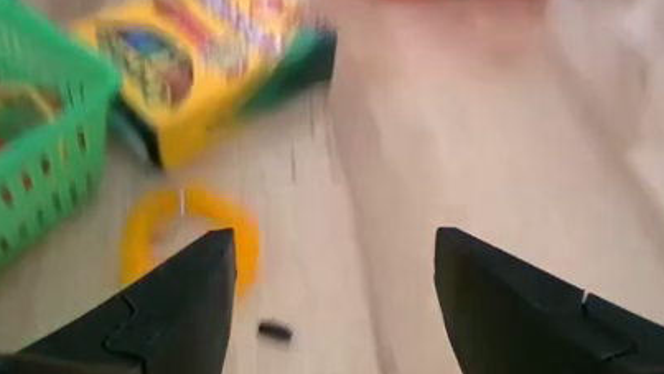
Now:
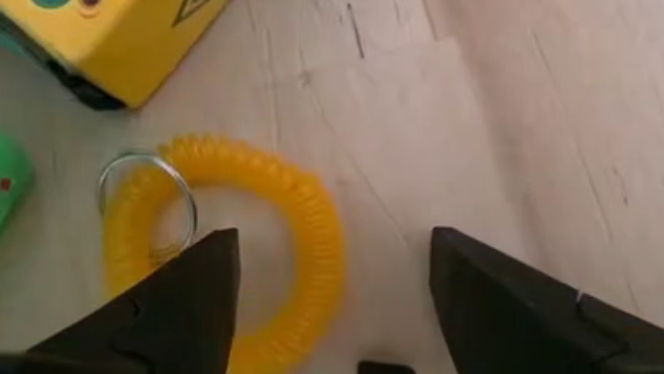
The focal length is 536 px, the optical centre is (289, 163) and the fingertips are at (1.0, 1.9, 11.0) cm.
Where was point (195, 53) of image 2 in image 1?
[206, 155]
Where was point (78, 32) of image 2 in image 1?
[165, 118]
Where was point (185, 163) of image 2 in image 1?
[186, 202]
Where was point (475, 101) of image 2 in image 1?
[349, 206]
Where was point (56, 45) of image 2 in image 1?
[153, 121]
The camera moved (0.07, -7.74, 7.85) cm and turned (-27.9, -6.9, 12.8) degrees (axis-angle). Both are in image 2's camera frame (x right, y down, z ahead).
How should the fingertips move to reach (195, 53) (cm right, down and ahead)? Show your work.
Match in image 1: (206, 155)
Lens distortion: small
Corrected for the turn = (206, 155) rotated by (27.9, 6.9, -12.8) degrees = (234, -112)
Disparity in y = -112 − 53 = -165 px
Pixels from centre = -112 − 163 = -275 px
Depth = (focal length × move down − pixels from centre × move ahead) ÷ disparity = (536 × (-7.74) − (-275) × 7.85) ÷ (-165) = (-4148.64 − (-2158.75)) ÷ (-165) = -1989.89 ÷ (-165) = 12.1 cm
Right of the camera = (x − centre x) × depth ÷ focal length = (195 − 289) × 12.1 ÷ 536 = -2.1 cm
Down from the camera = (y − centre y) × depth ÷ focal length = (53 − 163) × 12.1 ÷ 536 = -2.5 cm
Offset = (right, down, depth) − fingertips = (-2.1, -2.5, 12.1) − (1.0, 1.9, 11.0) = (-3.1, -4.4, 1.1) cm
Between the fingers? no
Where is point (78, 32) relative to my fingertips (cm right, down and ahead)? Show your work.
Match in image 1: (165, 118)
Lens distortion: small
Corrected for the turn = (165, 118) rotated by (27.9, 6.9, -12.8) degrees = (177, -146)
Disparity in y = -146 − 32 = -178 px
Pixels from centre = -146 − 163 = -309 px
Depth = (focal length × move down − pixels from centre × move ahead) ÷ disparity = (536 × (-7.74) − (-309) × 7.85) ÷ (-178) = (-4148.64 − (-2425.65)) ÷ (-178) = -1722.99 ÷ (-178) = 9.7 cm
Right of the camera = (x − centre x) × depth ÷ focal length = (78 − 289) × 9.7 ÷ 536 = -3.8 cm
Down from the camera = (y − centre y) × depth ÷ focal length = (32 − 163) × 9.7 ÷ 536 = -2.4 cm
Offset = (right, down, depth) − fingertips = (-3.8, -2.4, 9.7) − (1.0, 1.9, 11.0) = (-4.8, -4.3, -1.3) cm
Between the fingers? no
